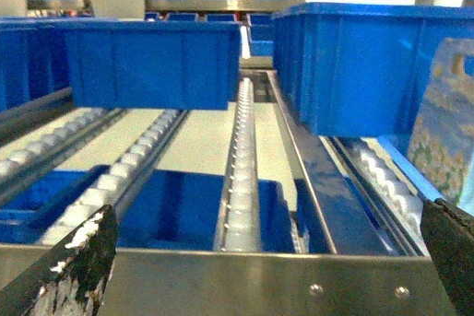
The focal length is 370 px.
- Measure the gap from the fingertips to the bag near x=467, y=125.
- My estimate: 28.9 cm.
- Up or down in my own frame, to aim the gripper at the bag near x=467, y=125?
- Move the gripper down.
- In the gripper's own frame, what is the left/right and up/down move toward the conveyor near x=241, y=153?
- It's 0.5 cm left and 21.7 cm down.
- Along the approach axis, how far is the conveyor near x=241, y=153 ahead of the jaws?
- I'd say 34.9 cm.
